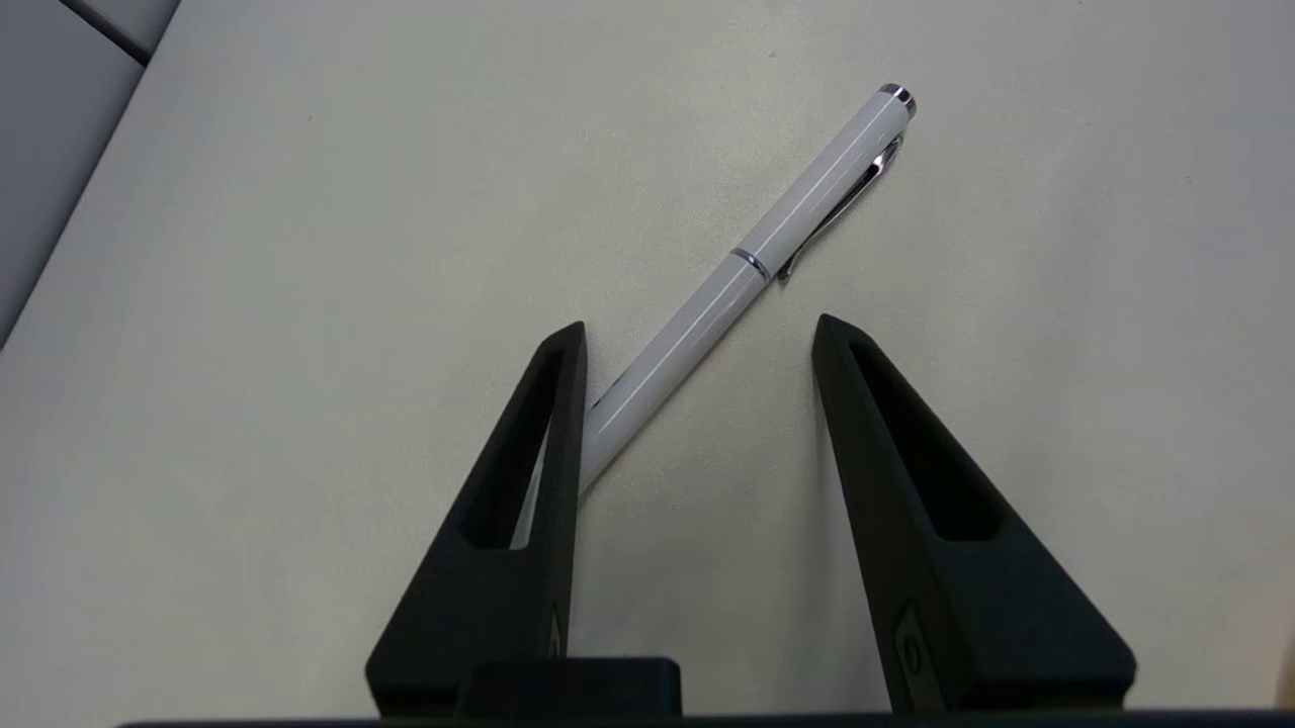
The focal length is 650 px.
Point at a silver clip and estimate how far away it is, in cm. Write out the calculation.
Pixel: (878, 165)
Edges: (778, 279), (901, 140)
Span in the image = √((901 − 778)² + (279 − 140)²) = 186 px
True span ≈ 3.6 cm
Distance = focal length × true span / span in the image = 650 × 3.6 / 186 = 12.6 cm
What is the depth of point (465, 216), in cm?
12.5
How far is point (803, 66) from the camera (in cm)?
12.6
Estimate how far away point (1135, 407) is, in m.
0.115
